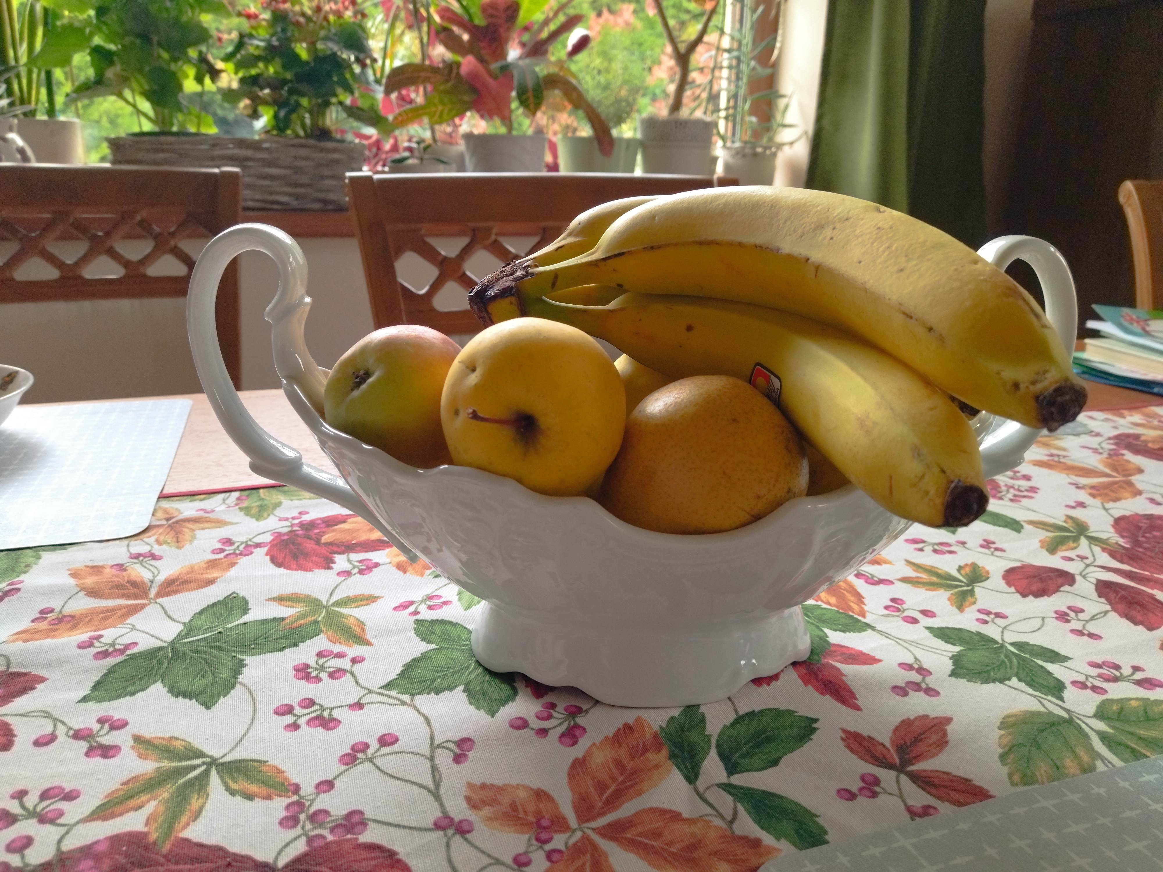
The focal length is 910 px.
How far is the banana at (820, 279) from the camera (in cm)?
32.0
